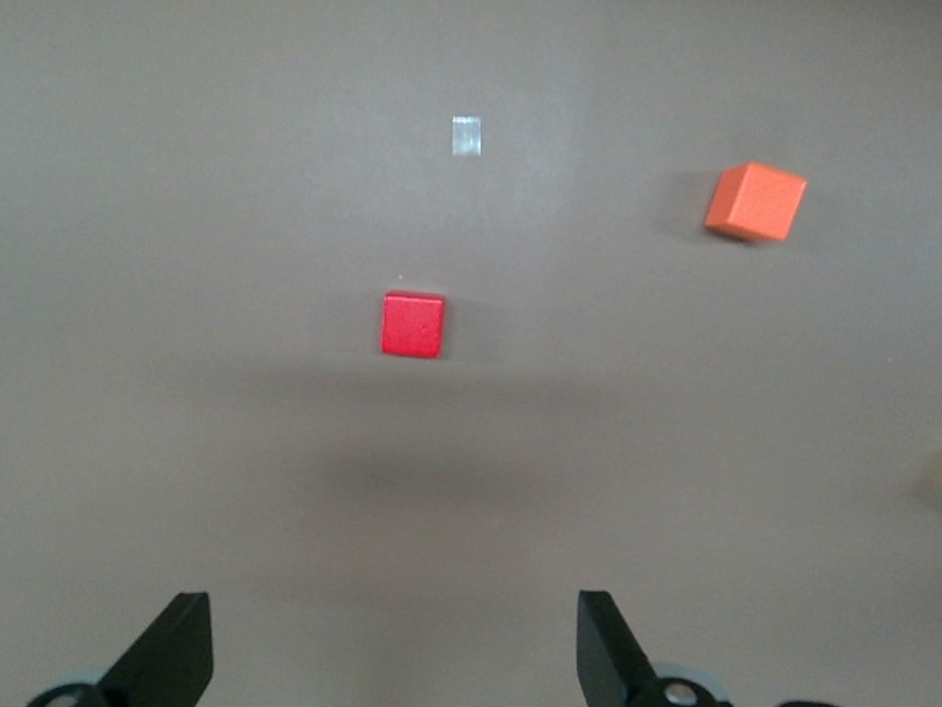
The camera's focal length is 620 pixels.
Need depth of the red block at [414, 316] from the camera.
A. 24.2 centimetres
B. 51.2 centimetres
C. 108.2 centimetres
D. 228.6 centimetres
B

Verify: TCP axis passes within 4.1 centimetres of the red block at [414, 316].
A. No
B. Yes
A

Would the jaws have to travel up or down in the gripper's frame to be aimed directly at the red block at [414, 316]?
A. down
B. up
B

